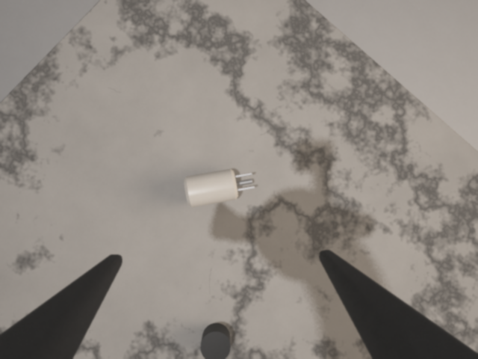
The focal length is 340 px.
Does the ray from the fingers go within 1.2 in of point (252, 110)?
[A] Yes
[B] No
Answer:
[B] No
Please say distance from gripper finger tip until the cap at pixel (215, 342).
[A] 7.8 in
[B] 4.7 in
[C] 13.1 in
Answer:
[A] 7.8 in
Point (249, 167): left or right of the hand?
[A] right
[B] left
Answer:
[A] right
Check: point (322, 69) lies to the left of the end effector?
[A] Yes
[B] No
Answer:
[B] No
